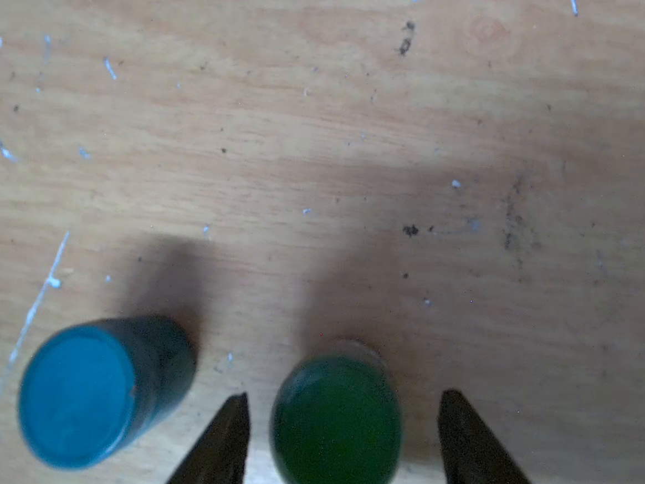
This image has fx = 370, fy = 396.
Prompt: Where does the lid at pixel [78, 382] sit relative to the end effector, in its frame, along all three axes?
Response: It needs 66 mm to the left, 7 mm up and 2 mm forward.

Prompt: The small blue cylindrical paint jar: left or right of the hand?
Response: Left.

